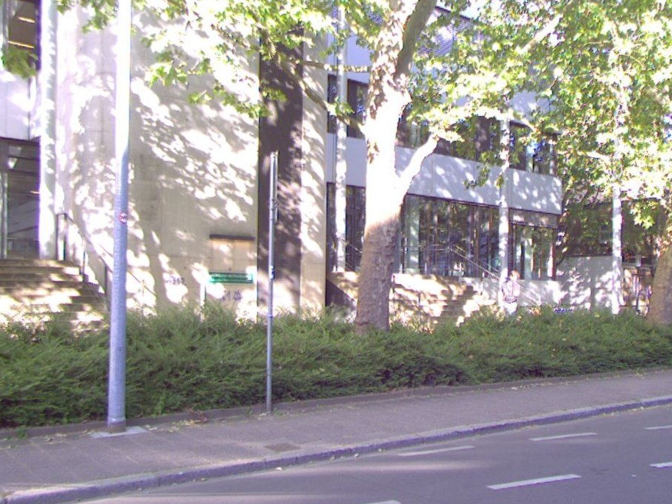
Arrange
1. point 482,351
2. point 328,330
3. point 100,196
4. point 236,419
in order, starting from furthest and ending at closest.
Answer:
point 100,196 > point 482,351 > point 328,330 > point 236,419

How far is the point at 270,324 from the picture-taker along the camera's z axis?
11.4 metres

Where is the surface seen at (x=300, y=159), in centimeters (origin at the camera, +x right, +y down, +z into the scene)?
(-94, -236, 1961)

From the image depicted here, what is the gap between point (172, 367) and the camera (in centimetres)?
912

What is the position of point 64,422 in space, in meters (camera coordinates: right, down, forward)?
(-2.90, 1.76, 7.88)

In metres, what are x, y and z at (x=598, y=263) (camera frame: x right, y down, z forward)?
(15.64, 0.64, 42.82)

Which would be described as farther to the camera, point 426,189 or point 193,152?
point 426,189

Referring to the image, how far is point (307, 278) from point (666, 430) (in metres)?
12.1

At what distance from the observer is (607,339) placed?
48.7 ft

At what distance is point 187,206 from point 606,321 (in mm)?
9989

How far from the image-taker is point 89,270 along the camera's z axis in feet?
55.2

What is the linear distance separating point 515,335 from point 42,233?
10499 millimetres

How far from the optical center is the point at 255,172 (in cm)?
1875

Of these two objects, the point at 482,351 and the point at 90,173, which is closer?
the point at 482,351

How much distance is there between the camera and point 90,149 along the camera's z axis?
17.0 metres

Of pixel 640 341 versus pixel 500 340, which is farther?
pixel 640 341

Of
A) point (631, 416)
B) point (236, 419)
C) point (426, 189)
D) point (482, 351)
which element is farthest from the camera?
point (426, 189)

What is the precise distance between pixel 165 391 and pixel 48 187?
956cm

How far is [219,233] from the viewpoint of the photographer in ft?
58.8

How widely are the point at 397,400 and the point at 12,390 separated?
16.3 feet

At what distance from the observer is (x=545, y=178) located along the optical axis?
3380 centimetres

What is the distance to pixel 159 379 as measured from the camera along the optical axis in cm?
899

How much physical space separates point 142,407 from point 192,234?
9.38 meters
